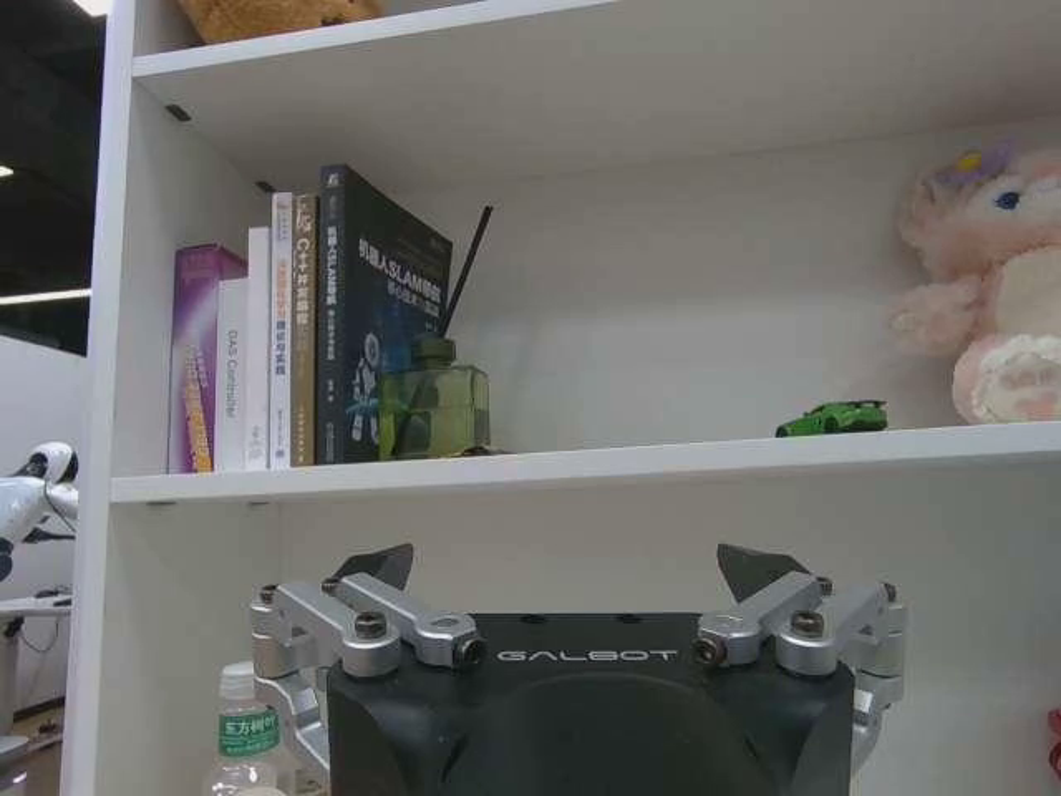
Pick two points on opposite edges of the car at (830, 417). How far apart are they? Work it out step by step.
True span ≈ 6.7 cm
Edge pixels: (785, 421), (886, 414)
Apparent span = √((886 - 785)² + (421 - 414)²) = 101 px
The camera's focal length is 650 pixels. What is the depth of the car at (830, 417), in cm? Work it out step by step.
Distance from the camera = focal length × true span / apparent span = 650 × 6.7 / 101 = 43.1 cm
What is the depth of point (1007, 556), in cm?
58.6
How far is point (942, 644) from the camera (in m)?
0.58
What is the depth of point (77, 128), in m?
4.13
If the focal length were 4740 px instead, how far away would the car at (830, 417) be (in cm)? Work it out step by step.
Distance from the camera = focal length × true span / apparent span = 4740 × 6.7 / 101 = 314.4 cm
